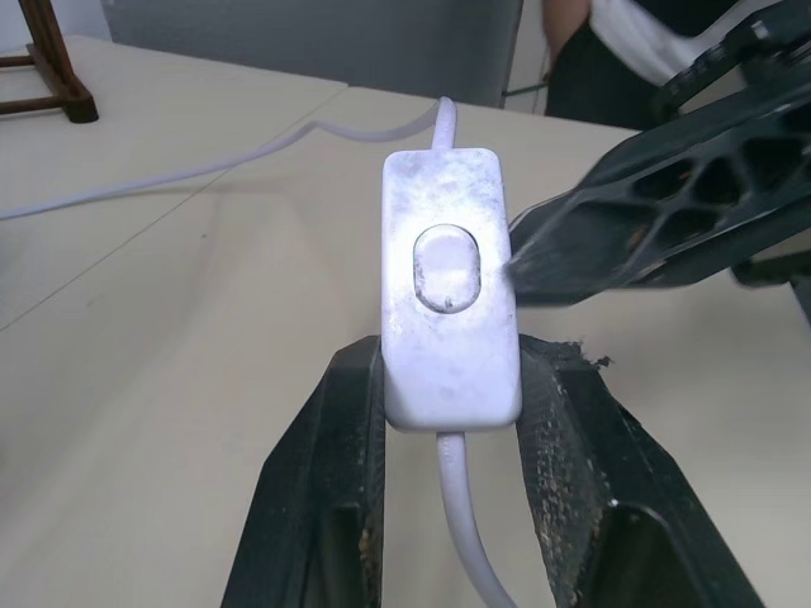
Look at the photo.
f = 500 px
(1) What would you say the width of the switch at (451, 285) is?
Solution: 1.2 centimetres
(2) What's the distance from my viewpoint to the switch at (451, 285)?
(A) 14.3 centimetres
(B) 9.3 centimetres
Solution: B
